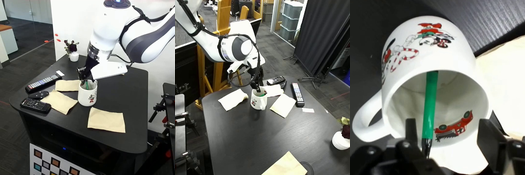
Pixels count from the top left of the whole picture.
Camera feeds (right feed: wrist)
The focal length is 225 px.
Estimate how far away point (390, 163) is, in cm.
11.6
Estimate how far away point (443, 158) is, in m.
0.384
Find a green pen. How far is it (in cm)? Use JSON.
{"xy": [430, 101], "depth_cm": 21.3}
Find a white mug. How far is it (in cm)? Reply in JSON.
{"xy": [457, 59], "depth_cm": 17.0}
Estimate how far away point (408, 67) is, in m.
0.166
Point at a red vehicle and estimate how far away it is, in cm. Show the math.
Position in the image: (456, 125)
Edge pixels: (436, 137), (473, 118)
Apparent size = √((473 − 436)² + (137 − 118)²) = 42 px
True size ≈ 3.9 cm
Distance = focal length × true size / apparent size = 225 × 3.9 / 42 = 20.9 cm
